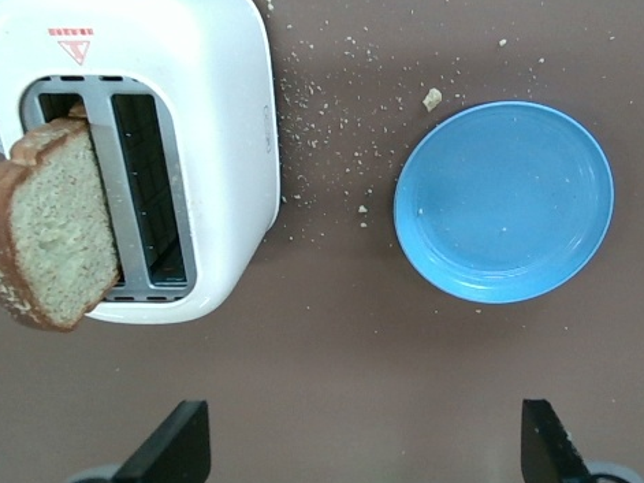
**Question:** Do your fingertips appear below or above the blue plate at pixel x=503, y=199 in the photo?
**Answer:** Below.

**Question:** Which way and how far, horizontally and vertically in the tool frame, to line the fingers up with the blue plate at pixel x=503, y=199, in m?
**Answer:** Right by 0.105m; up by 0.044m.

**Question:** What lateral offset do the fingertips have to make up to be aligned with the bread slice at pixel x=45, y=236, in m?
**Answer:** Left by 0.179m.

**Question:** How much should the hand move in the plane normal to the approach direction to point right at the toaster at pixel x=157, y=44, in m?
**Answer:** Left by 0.123m; up by 0.142m.

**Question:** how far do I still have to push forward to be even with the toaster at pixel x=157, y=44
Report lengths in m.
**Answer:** 0.136m.

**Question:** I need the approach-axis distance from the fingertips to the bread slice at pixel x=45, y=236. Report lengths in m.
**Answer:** 0.119m.

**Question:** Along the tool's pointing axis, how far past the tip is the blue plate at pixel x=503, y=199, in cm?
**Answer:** 33.5cm.

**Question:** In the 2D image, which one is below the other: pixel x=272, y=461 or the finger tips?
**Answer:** Pixel x=272, y=461.

